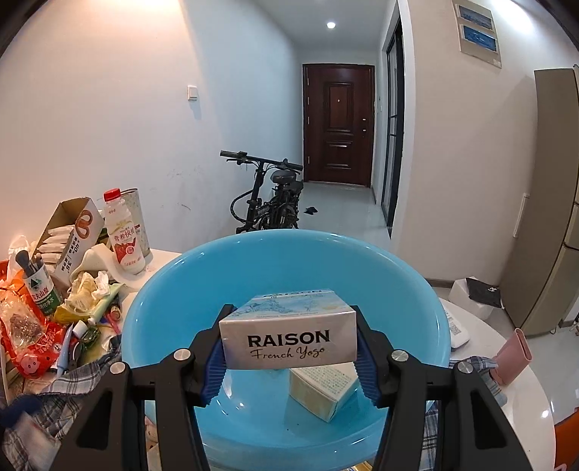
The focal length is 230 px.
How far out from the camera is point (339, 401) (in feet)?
0.535

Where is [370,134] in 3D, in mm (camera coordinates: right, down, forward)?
(1308, -1663, 3393)

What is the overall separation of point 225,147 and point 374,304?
1.593 m

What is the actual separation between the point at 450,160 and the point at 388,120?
1.712m

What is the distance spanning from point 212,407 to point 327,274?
0.226 m

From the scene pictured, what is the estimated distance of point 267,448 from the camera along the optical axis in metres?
0.083

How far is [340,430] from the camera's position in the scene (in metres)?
0.167

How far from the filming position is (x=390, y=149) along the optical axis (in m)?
2.459

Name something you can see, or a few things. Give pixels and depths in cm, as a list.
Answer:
- raison french yogo box (289, 342): 8.7 cm
- blue basin (170, 297): 23.1 cm
- pale box (323, 388): 16.8 cm

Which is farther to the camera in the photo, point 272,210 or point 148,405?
point 272,210

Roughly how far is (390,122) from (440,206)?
5.408 ft

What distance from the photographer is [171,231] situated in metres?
1.148

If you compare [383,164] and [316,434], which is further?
[383,164]

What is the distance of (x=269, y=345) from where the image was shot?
0.285 ft

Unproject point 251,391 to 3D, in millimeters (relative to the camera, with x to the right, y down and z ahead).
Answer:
(-44, 176, 219)

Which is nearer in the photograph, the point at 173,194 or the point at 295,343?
the point at 295,343

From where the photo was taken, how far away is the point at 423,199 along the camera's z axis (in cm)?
123.4

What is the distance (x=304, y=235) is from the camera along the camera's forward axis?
328 millimetres
